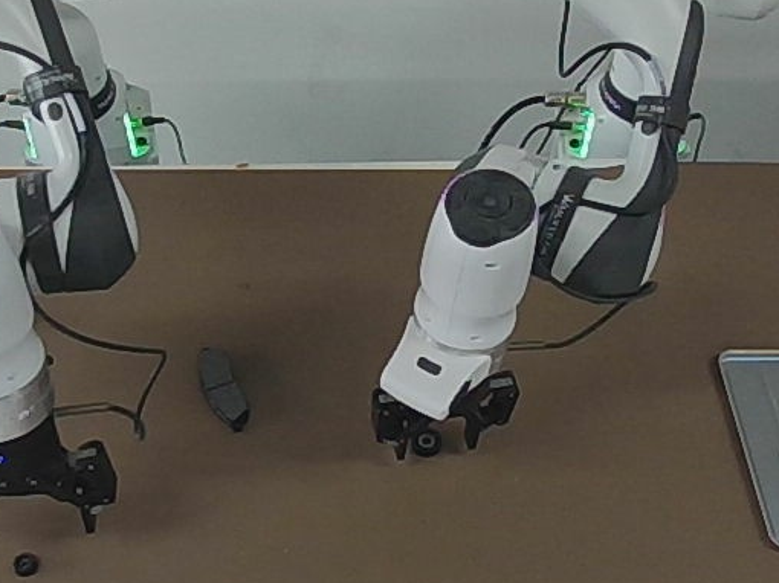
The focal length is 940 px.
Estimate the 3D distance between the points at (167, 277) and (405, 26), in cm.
92.8
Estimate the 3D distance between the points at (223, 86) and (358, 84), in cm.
27.4
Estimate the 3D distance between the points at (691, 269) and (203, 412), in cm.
60.7
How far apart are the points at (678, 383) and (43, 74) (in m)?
0.726
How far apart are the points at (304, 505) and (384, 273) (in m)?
0.323
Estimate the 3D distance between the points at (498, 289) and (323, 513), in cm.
34.1
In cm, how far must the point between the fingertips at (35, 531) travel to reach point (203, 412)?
21.7
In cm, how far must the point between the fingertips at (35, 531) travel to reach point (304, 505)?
25.9
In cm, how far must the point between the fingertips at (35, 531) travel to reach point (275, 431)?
26.1
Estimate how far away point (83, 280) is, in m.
0.760
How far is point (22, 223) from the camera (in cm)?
71.6
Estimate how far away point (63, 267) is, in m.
0.749
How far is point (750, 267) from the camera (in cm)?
114.8
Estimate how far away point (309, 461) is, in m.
0.989
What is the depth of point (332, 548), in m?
0.927
